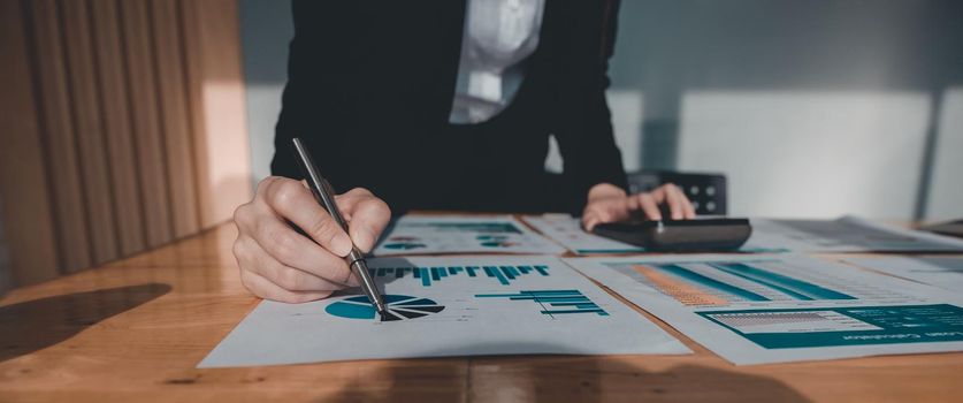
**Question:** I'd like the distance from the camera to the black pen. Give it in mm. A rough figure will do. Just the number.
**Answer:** 368

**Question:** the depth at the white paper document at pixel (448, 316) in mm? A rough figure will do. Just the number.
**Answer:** 325

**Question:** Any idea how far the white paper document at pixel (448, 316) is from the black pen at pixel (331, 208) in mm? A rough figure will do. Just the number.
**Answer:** 112

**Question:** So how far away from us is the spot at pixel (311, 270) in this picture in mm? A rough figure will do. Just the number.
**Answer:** 348

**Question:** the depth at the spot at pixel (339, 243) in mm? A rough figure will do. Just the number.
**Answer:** 349

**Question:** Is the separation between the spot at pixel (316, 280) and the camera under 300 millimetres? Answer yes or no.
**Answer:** No.

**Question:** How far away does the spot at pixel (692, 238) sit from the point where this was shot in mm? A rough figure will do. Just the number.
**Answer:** 518

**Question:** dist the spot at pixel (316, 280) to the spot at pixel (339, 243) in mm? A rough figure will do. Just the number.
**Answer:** 30

